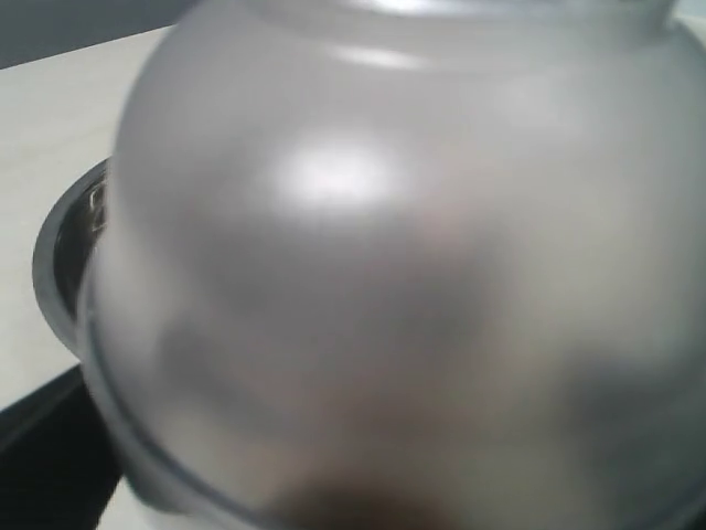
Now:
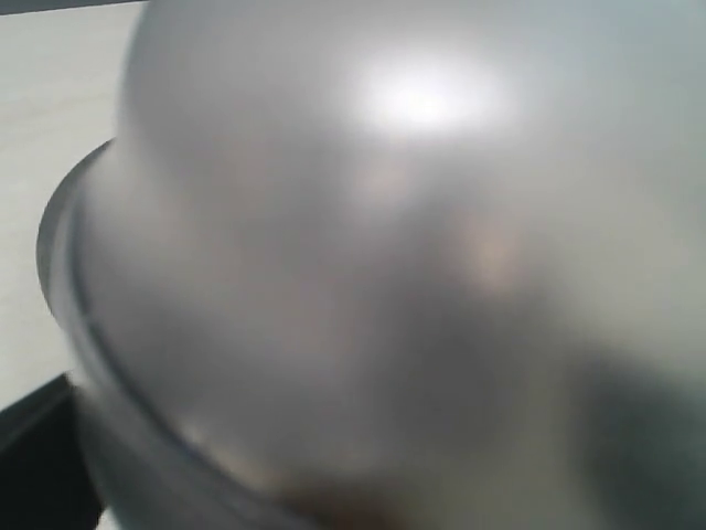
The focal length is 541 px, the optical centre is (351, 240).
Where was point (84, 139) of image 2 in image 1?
[74, 176]
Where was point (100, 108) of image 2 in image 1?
[88, 146]
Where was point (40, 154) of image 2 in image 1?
[36, 194]
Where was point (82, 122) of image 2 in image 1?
[71, 160]
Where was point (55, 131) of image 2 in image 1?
[48, 173]
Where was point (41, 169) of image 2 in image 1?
[38, 208]
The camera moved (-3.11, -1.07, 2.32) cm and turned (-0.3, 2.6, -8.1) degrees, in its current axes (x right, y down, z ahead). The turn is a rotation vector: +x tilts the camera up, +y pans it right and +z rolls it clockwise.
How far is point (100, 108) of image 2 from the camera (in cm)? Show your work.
In image 1: (88, 146)
Lens distortion: small
Without the rotation = (88, 146) rotated by (0.3, -2.6, 8.1) degrees = (73, 102)
Shift in x = 73 - 100 = -27 px
Pixels from centre = 73 - 351 = -278 px
Depth = (focal length * move right - pixels from centre * move ahead) / shift = (541 * (-3.11) - (-278) * 2.32) / (-27) = (-1682.51 - (-644.96)) / (-27) = -1037.55 / (-27) = 38.4 cm
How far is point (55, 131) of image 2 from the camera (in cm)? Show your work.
In image 1: (48, 173)
Lens distortion: small
Without the rotation = (48, 173) rotated by (0.3, -2.6, 8.1) degrees = (28, 123)
Shift in x = 28 - 55 = -27 px
Pixels from centre = 28 - 351 = -323 px
Depth = (focal length * move right - pixels from centre * move ahead) / shift = (541 * (-3.11) - (-323) * 2.32) / (-27) = (-1682.51 - (-749.36)) / (-27) = -933.15 / (-27) = 34.6 cm
